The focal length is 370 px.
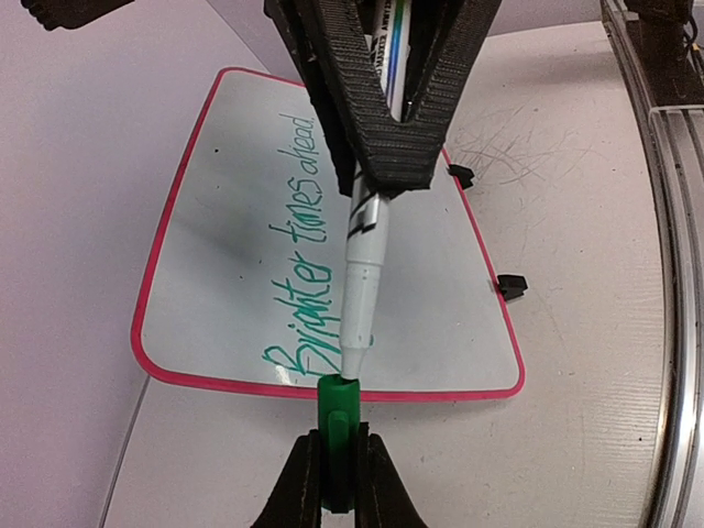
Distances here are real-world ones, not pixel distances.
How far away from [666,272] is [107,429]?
0.850m

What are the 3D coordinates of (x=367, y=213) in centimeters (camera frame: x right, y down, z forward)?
(0.6, -1.0, 8.9)

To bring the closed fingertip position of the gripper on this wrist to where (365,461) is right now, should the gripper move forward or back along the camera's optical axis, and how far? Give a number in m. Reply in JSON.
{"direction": "back", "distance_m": 0.017}

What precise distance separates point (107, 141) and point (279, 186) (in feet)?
1.586

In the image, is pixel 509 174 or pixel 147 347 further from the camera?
pixel 509 174

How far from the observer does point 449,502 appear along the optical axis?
0.268 metres

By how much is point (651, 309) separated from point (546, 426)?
13.9 cm

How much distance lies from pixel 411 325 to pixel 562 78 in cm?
42.7

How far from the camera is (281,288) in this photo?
23.0cm

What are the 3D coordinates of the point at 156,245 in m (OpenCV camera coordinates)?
(-0.114, -0.007, 0.210)

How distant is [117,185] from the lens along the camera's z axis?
58.0cm

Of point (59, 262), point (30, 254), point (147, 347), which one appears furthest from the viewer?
point (59, 262)

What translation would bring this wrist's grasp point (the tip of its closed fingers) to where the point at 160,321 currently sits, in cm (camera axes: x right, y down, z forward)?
(-10.0, -1.7, 9.2)

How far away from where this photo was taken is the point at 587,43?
423mm

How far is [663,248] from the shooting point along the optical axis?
10.26 inches

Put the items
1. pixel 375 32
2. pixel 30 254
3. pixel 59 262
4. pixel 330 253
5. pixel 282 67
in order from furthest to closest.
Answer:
pixel 282 67
pixel 59 262
pixel 30 254
pixel 330 253
pixel 375 32

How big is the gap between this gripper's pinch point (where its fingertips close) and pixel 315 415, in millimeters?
314

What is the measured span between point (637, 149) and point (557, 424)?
1.005 ft

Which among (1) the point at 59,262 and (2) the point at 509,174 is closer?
(2) the point at 509,174

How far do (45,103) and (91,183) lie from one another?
167 mm

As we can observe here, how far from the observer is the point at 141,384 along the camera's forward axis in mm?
617

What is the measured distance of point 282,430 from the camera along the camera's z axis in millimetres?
394

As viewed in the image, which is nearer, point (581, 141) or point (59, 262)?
point (581, 141)

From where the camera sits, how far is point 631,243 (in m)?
0.283

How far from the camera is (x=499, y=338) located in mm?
282

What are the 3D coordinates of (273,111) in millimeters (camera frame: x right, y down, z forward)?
(-68, -142, 343)

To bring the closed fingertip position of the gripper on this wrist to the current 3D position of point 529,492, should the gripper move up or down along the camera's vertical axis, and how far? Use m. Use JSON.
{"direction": "down", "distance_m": 0.139}
